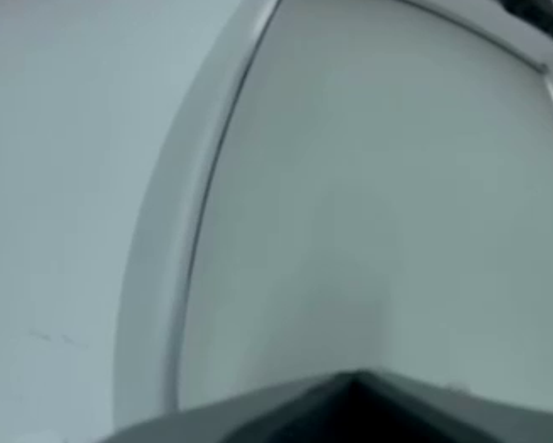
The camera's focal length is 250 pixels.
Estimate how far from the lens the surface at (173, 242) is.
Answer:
0.460 m
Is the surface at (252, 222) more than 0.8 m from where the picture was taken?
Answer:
no
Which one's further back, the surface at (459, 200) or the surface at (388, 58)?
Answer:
the surface at (388, 58)
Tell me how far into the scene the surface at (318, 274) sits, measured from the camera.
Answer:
0.477 m
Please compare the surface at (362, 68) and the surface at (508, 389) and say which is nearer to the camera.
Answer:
the surface at (508, 389)
